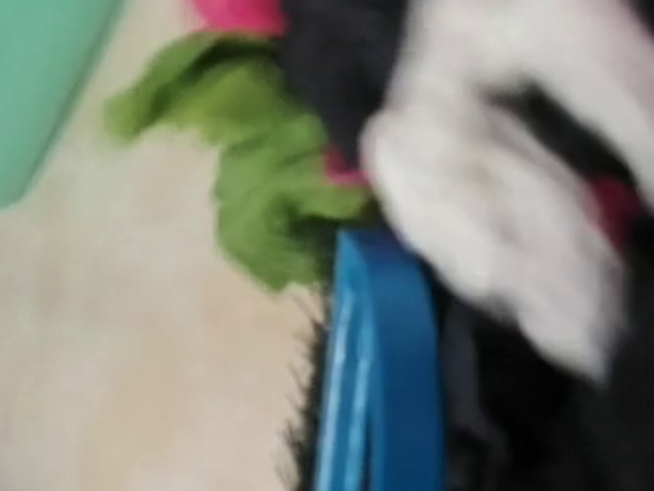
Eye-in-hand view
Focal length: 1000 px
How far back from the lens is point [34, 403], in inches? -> 13.3 in.
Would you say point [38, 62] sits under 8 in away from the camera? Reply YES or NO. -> NO.
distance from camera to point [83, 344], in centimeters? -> 30.1 cm.
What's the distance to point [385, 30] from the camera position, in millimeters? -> 156 mm.
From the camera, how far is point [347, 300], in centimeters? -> 13.1 cm.
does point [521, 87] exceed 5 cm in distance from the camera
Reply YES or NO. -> YES.
